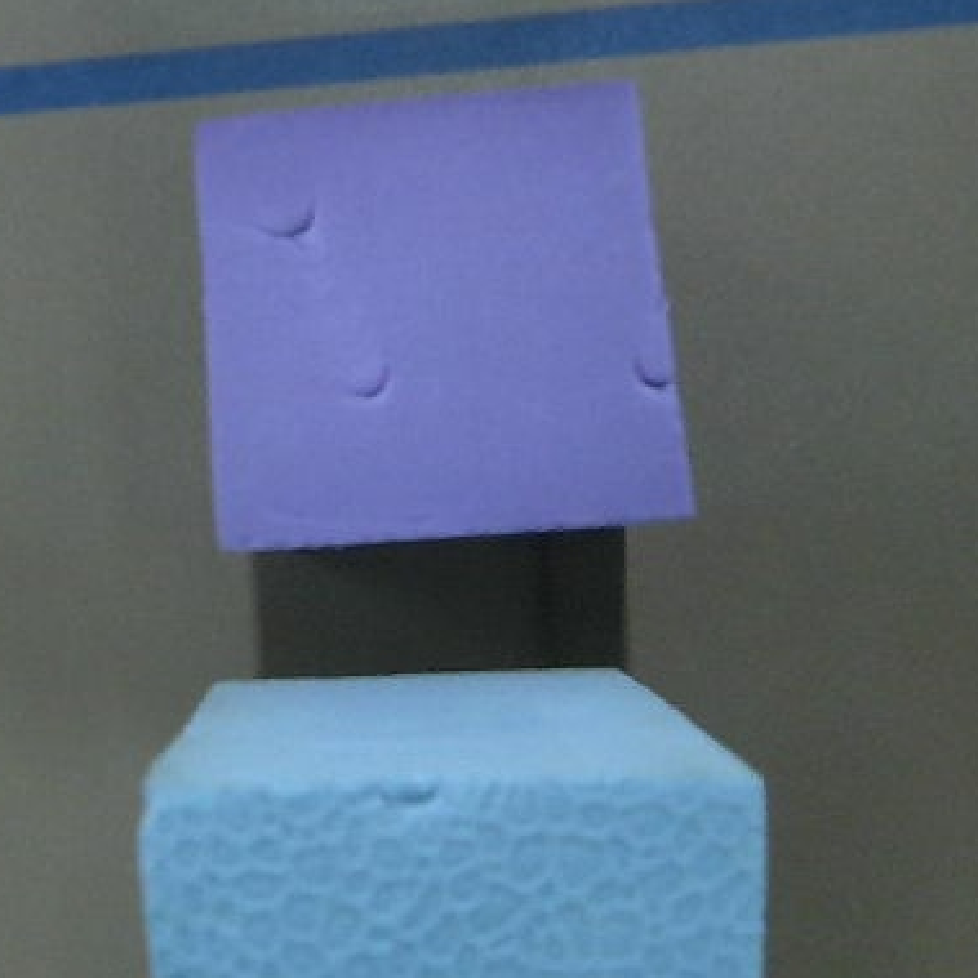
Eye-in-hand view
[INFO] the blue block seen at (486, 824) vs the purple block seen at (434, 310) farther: the purple block
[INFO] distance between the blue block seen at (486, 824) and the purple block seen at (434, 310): 7 cm
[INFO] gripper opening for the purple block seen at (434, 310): 6 cm
